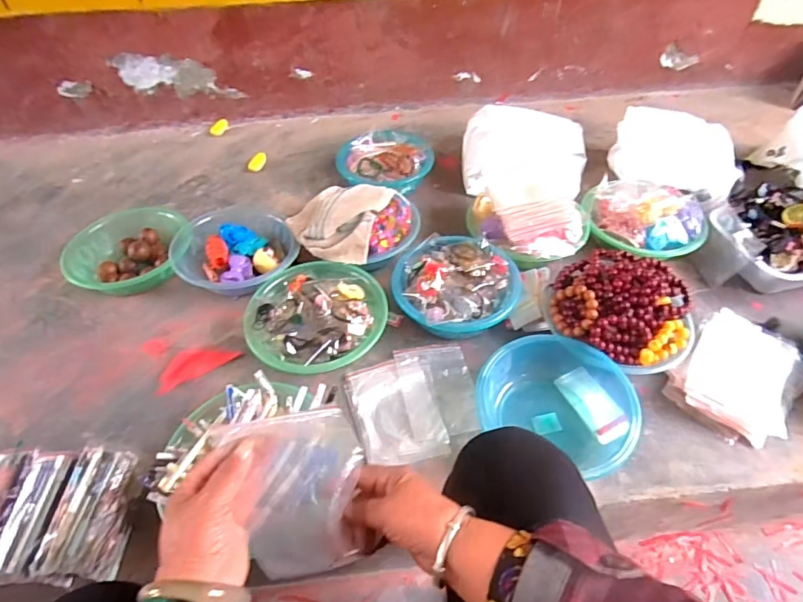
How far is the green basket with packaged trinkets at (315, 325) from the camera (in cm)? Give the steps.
Edge pixels: (242, 318), (387, 318)
Real size ≈ 25.3 cm
Size in the image = 387 - 242 = 145 px
Focal length ≈ 480 px
Depth = focal length × real size / size in the image = 480 × 25.3 / 145 = 83.8 cm
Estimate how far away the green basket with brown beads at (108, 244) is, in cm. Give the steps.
Edge pixels: (58, 263), (170, 263)
Real size ≈ 22.7 cm
Size in the image = 170 - 58 = 112 px
Depth = focal length × real size / size in the image = 480 × 22.7 / 112 = 97.3 cm
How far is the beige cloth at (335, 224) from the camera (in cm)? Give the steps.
Edge pixels: (286, 223), (396, 191)
Real size ≈ 22.6 cm
Size in the image = √((396 - 286)² + (223 - 191)²) = 115 px
Depth = focal length × real size / size in the image = 480 × 22.6 / 115 = 94.3 cm
